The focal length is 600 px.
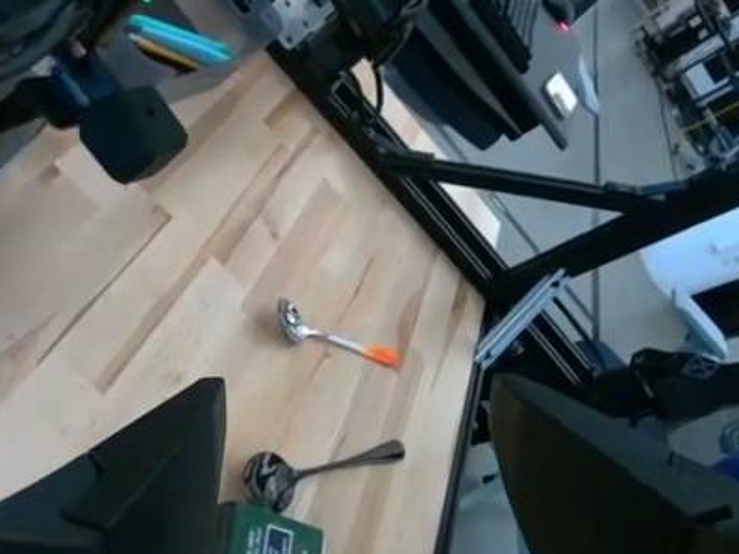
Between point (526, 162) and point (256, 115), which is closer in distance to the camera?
point (256, 115)

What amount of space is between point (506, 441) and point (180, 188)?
0.441 m

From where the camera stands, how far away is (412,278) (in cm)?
69.4

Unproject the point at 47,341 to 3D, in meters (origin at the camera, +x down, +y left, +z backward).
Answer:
(0.041, 0.202, -0.355)

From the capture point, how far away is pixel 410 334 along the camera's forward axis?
645 millimetres

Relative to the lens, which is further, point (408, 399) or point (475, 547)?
point (475, 547)

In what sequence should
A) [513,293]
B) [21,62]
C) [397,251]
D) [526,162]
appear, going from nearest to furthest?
[21,62] < [397,251] < [513,293] < [526,162]

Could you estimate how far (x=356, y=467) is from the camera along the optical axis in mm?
507

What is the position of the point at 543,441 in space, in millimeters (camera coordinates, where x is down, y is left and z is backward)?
(24, -25, -89)

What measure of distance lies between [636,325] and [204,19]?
11.981 ft

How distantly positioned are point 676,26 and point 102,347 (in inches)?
232.51

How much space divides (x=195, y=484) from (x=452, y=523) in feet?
1.760

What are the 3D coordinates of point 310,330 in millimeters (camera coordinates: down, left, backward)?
(48, 54, -530)

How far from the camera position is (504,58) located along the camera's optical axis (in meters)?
1.083

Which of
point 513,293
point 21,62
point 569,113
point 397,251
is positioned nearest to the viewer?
point 21,62

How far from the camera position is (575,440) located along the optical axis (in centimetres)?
8.1

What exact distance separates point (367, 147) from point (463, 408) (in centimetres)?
31.6

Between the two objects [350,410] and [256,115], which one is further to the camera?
[256,115]

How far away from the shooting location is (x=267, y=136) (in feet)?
1.986

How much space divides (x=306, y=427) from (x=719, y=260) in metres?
4.332

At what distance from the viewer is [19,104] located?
294mm

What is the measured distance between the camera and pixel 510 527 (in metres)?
2.046

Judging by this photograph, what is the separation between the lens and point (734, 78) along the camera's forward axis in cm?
505.8
